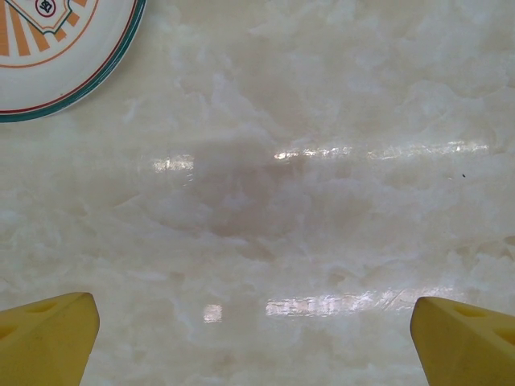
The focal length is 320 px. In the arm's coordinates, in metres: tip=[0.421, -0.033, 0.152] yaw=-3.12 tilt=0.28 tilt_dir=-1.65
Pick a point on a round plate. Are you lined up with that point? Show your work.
Round plate: pixel (61, 46)
Going straight down, the gripper lands at: (248, 209)
Offset right in the picture ≈ -0.123 m
Offset up in the picture ≈ 0.111 m
Picture right, in the arm's axes = (cos(yaw), sin(yaw)) = (cos(-3.12), sin(-3.12)) = (-1.000, -0.022)
Picture up, in the arm's axes = (-sin(yaw), cos(yaw)) = (0.022, -1.000)
Move = offset right × picture right + offset up × picture up = -0.123 × (-1.000, -0.022) + 0.111 × (0.022, -1.000) = (0.125, -0.108) m
Goal = tip + move = (0.421, -0.033) + (0.125, -0.108) = (0.546, -0.141) m
Distance to move = √(0.125² + (-0.108)²) = 0.165 m
Lined up (within 0.02 m)? 0.165 ≥ 0.02, so no
